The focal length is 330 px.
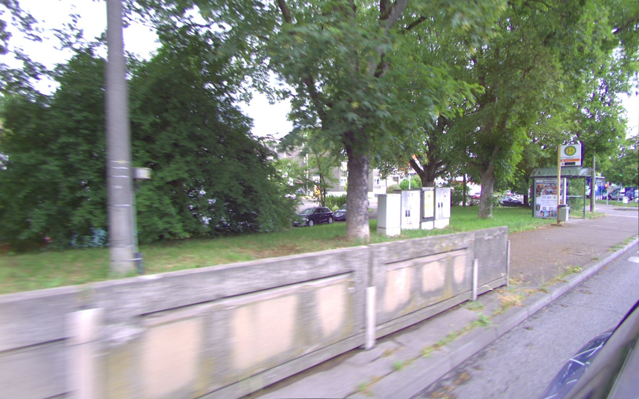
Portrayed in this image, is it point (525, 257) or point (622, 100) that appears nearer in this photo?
point (525, 257)

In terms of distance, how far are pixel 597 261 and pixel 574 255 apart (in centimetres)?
66

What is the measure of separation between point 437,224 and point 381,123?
7.27 meters

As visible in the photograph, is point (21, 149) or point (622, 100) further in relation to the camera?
point (622, 100)

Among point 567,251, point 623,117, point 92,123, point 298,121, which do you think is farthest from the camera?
point 623,117

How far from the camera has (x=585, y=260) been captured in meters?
7.20

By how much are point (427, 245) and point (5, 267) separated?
7959mm

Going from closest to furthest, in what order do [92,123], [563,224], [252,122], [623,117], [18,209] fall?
[18,209] → [92,123] → [252,122] → [563,224] → [623,117]

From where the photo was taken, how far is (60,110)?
7.21m

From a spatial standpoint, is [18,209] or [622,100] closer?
[18,209]

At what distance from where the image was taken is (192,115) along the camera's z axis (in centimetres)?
803

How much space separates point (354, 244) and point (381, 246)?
0.63 m

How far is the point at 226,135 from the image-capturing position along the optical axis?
36.6ft

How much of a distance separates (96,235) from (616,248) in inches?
565

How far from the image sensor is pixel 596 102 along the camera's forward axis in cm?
2103

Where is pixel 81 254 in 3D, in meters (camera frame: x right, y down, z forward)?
(-4.34, 1.05, 6.13)

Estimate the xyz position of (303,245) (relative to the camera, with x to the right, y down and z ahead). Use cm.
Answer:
(-25, 104, 708)

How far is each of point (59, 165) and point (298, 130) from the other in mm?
5093

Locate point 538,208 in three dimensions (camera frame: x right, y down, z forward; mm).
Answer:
(11761, 642, 17408)

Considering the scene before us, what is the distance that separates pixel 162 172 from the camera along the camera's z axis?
8.36m

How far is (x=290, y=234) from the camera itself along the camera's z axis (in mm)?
9272

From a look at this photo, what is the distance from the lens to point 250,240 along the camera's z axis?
8.34 meters

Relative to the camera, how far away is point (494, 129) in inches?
551
